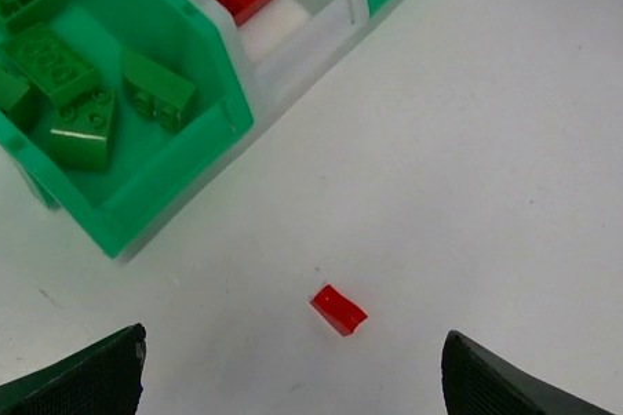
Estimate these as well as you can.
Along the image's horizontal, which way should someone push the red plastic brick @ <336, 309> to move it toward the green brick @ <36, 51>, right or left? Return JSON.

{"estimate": "left"}

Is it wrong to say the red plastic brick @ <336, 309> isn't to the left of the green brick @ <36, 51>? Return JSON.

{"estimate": "no"}

